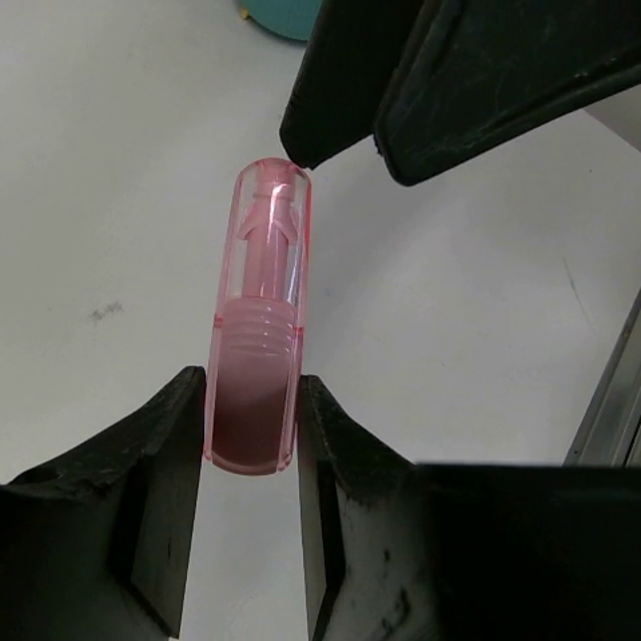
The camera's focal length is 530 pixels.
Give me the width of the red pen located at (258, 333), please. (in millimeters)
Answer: 24 millimeters.
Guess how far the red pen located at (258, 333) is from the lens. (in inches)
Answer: 5.4 inches.
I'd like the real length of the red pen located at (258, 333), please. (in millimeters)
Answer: 86 millimeters.
